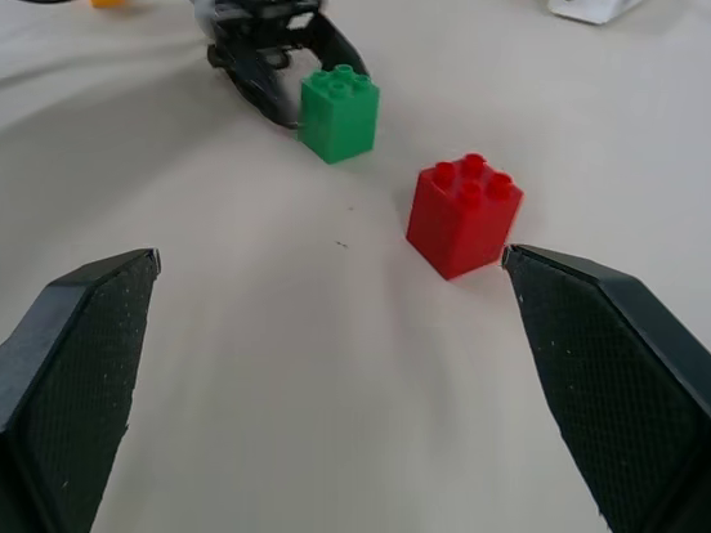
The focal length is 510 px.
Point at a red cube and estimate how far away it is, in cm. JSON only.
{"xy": [463, 213], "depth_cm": 20.4}
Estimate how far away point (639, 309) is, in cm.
6.9
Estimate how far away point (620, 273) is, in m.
0.077
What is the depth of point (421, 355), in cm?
19.3
